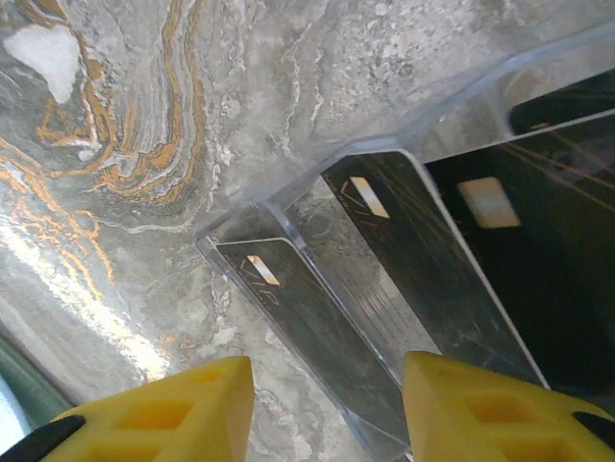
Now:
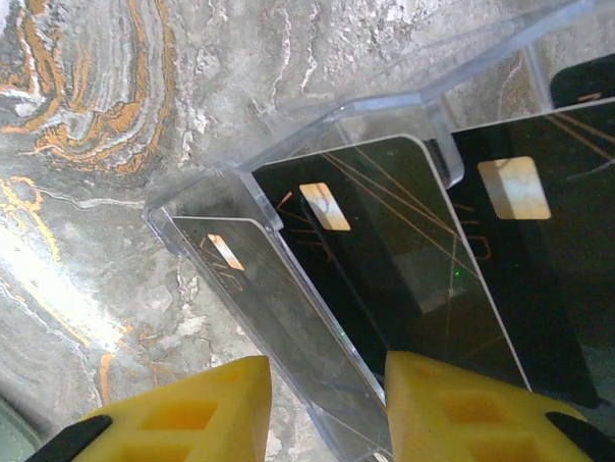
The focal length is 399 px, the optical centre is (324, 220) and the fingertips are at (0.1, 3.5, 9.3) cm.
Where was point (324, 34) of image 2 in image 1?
[328, 73]
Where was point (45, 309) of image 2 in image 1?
[102, 322]
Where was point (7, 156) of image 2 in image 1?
[72, 194]
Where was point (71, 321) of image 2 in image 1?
[123, 333]
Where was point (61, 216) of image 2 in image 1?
[114, 242]
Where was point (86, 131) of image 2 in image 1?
[133, 169]
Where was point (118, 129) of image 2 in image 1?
[159, 166]
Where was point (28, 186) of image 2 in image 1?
[88, 217]
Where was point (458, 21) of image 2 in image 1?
[449, 54]
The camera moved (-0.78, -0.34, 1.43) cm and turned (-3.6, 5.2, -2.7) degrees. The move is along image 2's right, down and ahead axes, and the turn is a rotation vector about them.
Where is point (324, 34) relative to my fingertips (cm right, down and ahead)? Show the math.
Match in image 1: (328, 73)
Lens distortion: small
With the camera's turn undone = (328, 73) rotated by (3.6, -5.2, 2.7) degrees = (299, 43)
Disparity in x = 299 - 324 = -25 px
Pixels from centre = 299 - 324 = -25 px
Depth = (focal length * move right - pixels from centre * move ahead) / disparity = (399 * (-0.78) - (-25) * 1.43) / (-25) = (-311.22 - (-35.75)) / (-25) = -275.47 / (-25) = 11.0 cm
Right of the camera = (x - centre x) * depth / focal length = (324 - 324) * 11.0 / 399 = 0.0 cm
Down from the camera = (y - centre y) * depth / focal length = (34 - 220) * 11.0 / 399 = -5.1 cm
Offset = (right, down, depth) - fingertips = (0.0, -5.1, 11.0) - (0.1, 3.5, 9.3) = (-0.1, -8.6, 1.7) cm
Between the fingers? no
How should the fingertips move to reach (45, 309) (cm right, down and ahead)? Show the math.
Match in image 1: (102, 322)
Lens distortion: small
With the camera's turn undone = (102, 322) rotated by (3.6, -5.2, 2.7) degrees = (51, 289)
Disparity in y = 289 - 309 = -20 px
Pixels from centre = 289 - 220 = 69 px
Depth = (focal length * move down - pixels from centre * move ahead) / disparity = (399 * (-0.34) - 69 * 1.43) / (-20) = (-135.66 - 98.67) / (-20) = -234.33 / (-20) = 11.7 cm
Right of the camera ≈ -8.3 cm
Down from the camera ≈ 2.7 cm
Offset = (right, down, depth) - fingertips = (-8.3, 2.7, 11.7) - (0.1, 3.5, 9.3) = (-8.4, -0.8, 2.4) cm
Between the fingers? no
